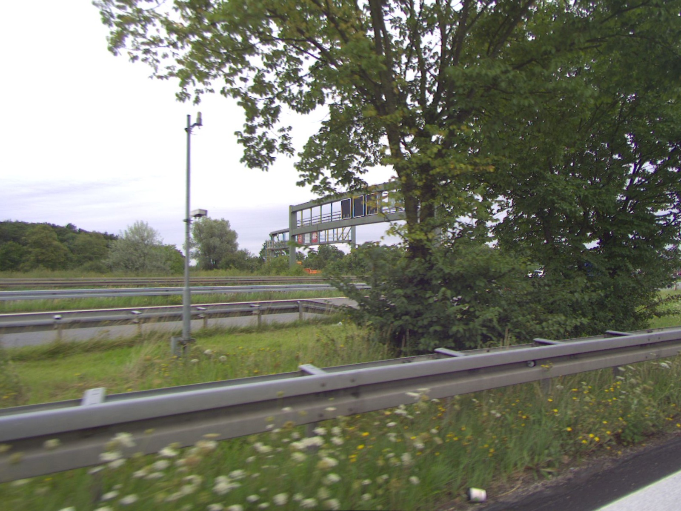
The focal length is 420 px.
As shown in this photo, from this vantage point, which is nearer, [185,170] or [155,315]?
[185,170]

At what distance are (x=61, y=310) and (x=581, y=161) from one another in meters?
12.2

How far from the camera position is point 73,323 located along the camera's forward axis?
832 centimetres

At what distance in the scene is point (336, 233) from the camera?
5563 cm

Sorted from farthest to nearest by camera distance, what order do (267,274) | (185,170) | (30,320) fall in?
(267,274) → (30,320) → (185,170)

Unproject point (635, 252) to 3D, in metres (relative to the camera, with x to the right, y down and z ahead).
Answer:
(7.15, -0.08, 9.83)

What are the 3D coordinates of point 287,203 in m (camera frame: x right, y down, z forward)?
(-5.89, -5.68, 47.79)

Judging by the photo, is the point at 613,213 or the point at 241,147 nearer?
the point at 241,147

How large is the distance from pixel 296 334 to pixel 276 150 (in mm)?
4072

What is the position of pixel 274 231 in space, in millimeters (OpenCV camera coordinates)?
(-11001, -3961, 70879)

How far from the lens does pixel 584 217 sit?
420 inches

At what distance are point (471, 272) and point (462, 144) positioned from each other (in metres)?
1.94

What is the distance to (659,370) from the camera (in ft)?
16.0

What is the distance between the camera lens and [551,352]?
3742 millimetres

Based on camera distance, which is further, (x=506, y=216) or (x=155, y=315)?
(x=506, y=216)

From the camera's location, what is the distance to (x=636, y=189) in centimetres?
963

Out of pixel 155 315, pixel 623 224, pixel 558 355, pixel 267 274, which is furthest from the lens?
pixel 267 274

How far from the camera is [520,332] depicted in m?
4.97

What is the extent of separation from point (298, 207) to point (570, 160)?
125 ft

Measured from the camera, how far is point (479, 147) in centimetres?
586

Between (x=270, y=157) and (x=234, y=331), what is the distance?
167 inches

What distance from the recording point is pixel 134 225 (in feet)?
116

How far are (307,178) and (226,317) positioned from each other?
15.2ft
